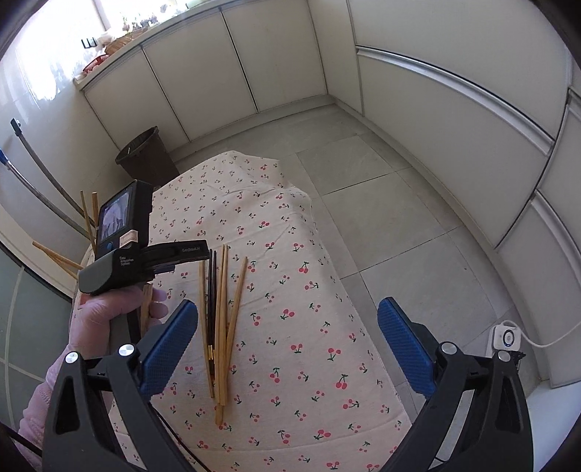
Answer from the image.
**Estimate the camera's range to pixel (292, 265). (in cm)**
30.6cm

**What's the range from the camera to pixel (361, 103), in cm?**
79.8cm

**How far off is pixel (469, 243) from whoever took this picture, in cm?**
50.6cm

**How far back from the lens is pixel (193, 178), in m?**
0.497m

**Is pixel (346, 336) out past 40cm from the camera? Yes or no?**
no

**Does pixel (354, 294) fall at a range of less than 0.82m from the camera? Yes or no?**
yes

